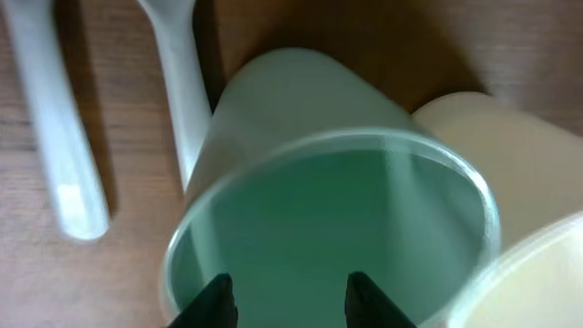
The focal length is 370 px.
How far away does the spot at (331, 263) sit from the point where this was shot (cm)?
12.9
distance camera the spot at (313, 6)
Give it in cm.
13.0
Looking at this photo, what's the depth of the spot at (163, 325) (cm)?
22.1
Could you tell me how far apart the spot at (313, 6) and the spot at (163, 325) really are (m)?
0.195
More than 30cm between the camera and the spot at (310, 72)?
no
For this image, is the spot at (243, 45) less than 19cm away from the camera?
yes
